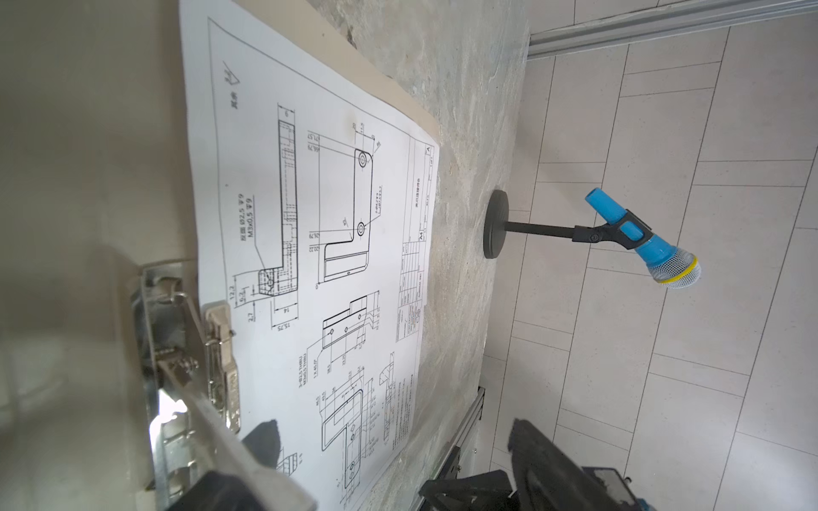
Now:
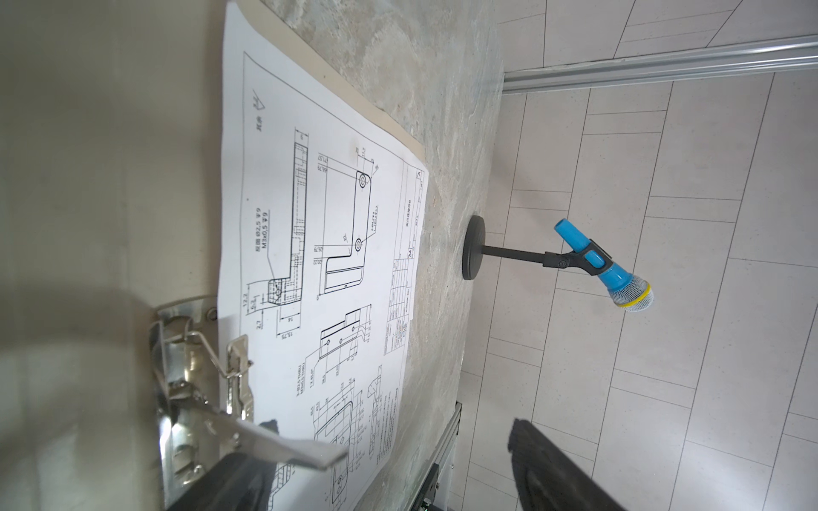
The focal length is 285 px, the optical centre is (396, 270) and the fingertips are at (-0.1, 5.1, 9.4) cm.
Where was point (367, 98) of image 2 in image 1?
[367, 49]
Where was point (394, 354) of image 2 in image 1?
[407, 340]
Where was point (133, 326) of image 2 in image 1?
[117, 282]
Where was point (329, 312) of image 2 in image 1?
[331, 301]
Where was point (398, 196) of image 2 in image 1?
[404, 174]
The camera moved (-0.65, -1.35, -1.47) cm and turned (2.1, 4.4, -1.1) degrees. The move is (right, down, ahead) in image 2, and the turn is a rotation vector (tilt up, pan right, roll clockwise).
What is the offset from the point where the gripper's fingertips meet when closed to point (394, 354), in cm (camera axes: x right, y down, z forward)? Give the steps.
Same point in image 1: (407, 340)
Lens distortion: small, but non-square pixels can throw off triangulation
Depth ~ 27.8 cm
Right of the camera ~ -0.2 cm
Down from the camera ~ 7.6 cm
Offset = (right, down, depth) - fingertips = (-0.2, 7.6, 27.8) - (-0.1, 5.1, 9.4) = (-0.1, 2.5, 18.4) cm
Would the fingertips close on that exact spot? no
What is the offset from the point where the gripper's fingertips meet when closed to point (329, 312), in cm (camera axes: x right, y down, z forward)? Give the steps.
Same point in image 1: (331, 301)
Lens distortion: small, but non-square pixels can throw off triangulation
Depth ~ 17.5 cm
Right of the camera ~ -4.1 cm
Down from the camera ~ 2.4 cm
Offset = (right, down, depth) - fingertips = (-4.1, 2.4, 17.5) - (-0.1, 5.1, 9.4) = (-4.0, -2.7, 8.1) cm
Would the fingertips close on that exact spot? no
